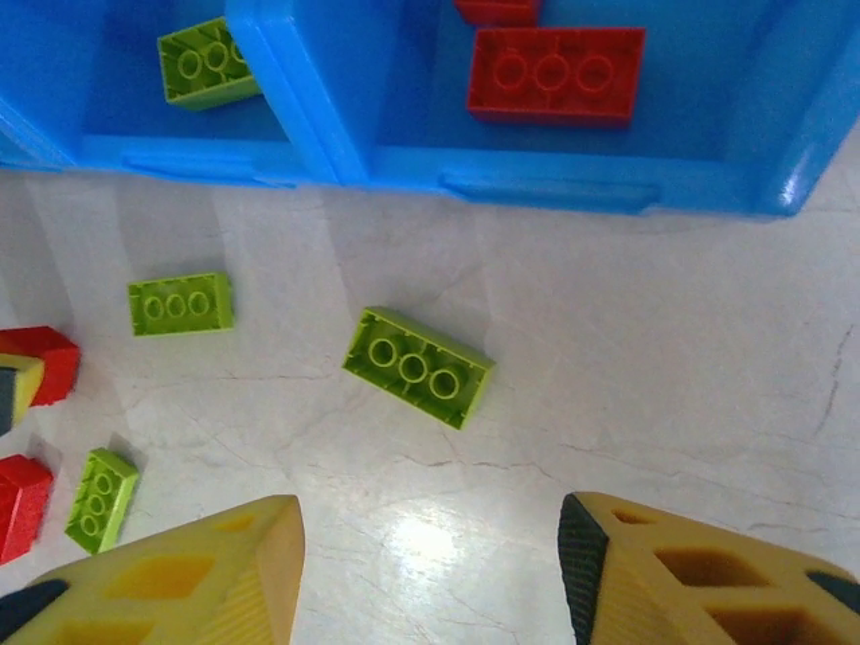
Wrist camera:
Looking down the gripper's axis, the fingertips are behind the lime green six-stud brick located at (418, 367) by 14 cm.
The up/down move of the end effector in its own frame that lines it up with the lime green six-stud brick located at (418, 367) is 5 cm down.
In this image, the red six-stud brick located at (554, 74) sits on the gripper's right.
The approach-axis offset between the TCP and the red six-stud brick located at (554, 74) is 16 cm.
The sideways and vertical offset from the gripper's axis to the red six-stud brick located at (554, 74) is 5 cm right and 7 cm up.
